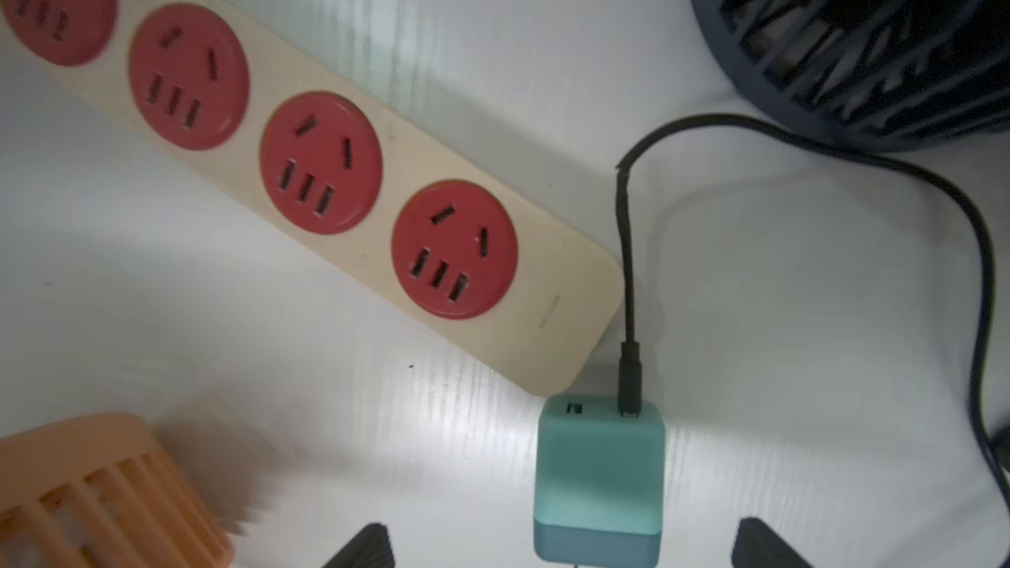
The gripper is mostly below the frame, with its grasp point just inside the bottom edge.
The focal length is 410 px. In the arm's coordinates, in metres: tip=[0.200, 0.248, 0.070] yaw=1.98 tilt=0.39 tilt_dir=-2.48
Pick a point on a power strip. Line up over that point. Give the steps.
Power strip: pixel (486, 269)
Spot straight below the gripper: (571, 486)
Offset right in the picture ≈ -0.025 m
Offset up in the picture ≈ 0.060 m
Picture right, in the arm's axes = (cos(yaw), sin(yaw)) = (cos(1.98), sin(1.98)) = (-0.398, 0.917)
Picture up, in the arm's axes = (-sin(yaw), cos(yaw)) = (-0.917, -0.398)
Move = offset right * picture right + offset up * picture up = -0.025 * (-0.398, 0.917) + 0.060 * (-0.917, -0.398) = (-0.045, -0.047) m
New position = tip + move = (0.200, 0.248) + (-0.045, -0.047) = (0.155, 0.201) m
Length of the move = sqrt((-0.045)^2 + (-0.047)^2) = 0.065 m
Lined up to begin with (within 0.02 m)? 0.065 >= 0.02, so no
